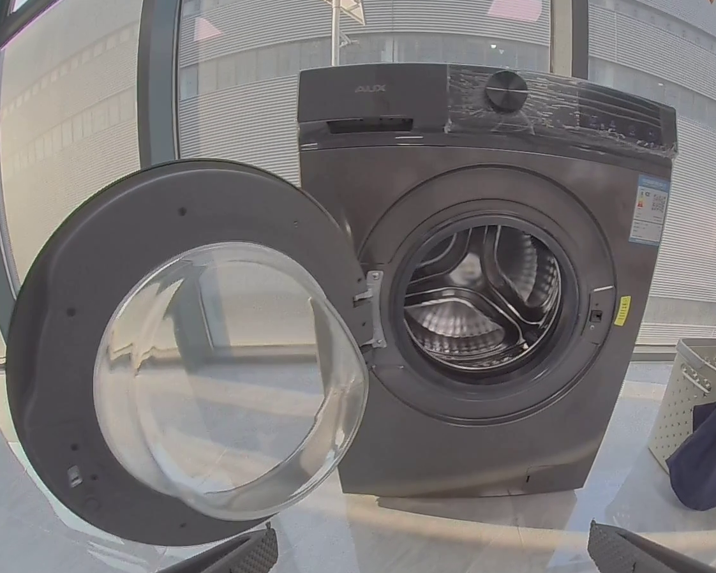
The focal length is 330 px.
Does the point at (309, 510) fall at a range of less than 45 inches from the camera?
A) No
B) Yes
B
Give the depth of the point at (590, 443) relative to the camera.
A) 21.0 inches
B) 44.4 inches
A
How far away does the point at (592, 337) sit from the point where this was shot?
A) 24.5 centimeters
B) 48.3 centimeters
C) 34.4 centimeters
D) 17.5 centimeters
B
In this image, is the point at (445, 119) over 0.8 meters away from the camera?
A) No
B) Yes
A
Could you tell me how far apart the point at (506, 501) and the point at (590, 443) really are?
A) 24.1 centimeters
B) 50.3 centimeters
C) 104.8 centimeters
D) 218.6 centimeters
A
